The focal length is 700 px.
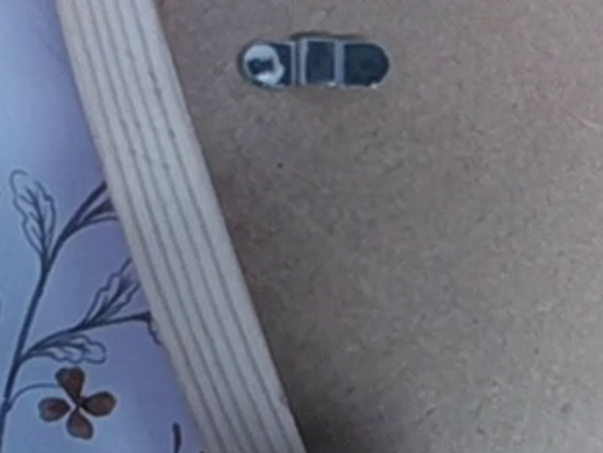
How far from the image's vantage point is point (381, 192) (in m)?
0.117

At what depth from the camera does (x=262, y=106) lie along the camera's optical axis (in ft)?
0.373

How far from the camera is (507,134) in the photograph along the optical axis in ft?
0.402

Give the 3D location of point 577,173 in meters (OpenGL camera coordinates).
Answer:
(0.052, 0.010, -0.125)

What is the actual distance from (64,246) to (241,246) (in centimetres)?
3.0

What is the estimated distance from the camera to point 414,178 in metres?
0.118

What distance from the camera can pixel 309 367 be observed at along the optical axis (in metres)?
0.113

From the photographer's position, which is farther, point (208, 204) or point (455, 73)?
point (455, 73)

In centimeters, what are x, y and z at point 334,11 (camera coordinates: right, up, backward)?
(0.5, 3.7, -11.7)

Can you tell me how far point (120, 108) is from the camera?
9.7 centimetres

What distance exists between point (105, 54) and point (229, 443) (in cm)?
5.8

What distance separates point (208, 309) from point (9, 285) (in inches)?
1.53

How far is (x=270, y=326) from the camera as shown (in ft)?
0.369

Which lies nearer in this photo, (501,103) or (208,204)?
(208,204)

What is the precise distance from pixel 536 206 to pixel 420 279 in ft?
0.086

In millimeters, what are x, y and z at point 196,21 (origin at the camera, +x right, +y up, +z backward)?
(-18, 34, -112)

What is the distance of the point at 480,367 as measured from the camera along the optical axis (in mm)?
119

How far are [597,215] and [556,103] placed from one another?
23 mm

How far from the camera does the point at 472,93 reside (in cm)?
12.1

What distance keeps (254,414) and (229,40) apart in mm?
60
